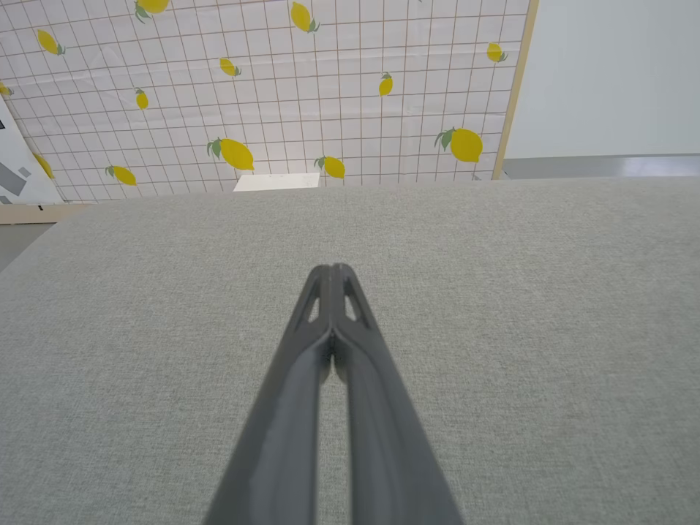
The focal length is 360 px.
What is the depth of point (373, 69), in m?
0.80
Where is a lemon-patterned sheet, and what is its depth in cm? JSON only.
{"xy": [174, 96], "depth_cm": 87.0}
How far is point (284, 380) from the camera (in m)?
0.07
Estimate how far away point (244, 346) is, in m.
0.26
